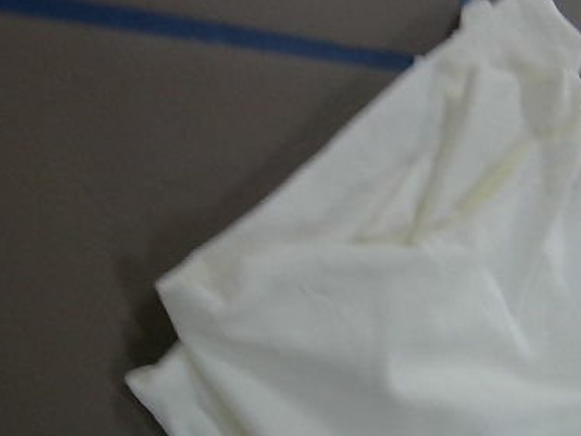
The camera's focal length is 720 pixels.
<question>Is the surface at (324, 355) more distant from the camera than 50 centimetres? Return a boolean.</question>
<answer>False</answer>
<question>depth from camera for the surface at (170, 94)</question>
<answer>30.1 centimetres or so.</answer>
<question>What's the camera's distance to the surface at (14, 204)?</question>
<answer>26.1 centimetres or so.</answer>
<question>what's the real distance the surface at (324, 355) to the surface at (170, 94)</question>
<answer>approx 12.4 centimetres</answer>
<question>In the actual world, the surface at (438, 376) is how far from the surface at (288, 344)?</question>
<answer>I'd say 7.8 centimetres.</answer>
